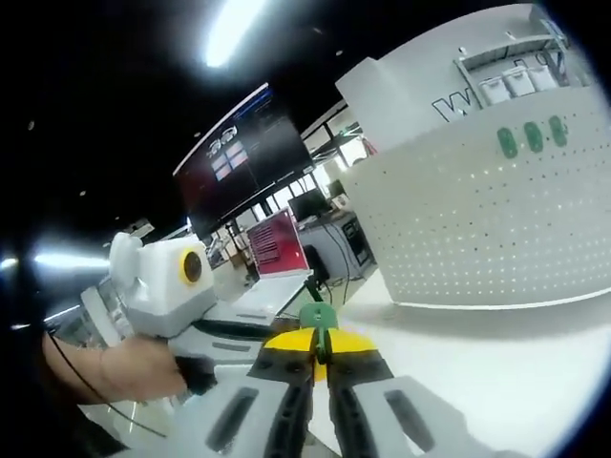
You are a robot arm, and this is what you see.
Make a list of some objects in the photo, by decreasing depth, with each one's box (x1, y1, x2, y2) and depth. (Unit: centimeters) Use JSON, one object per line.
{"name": "black computer monitor", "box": [288, 188, 331, 221], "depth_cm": 289.6}
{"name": "large black television", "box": [174, 84, 313, 234], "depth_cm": 59.0}

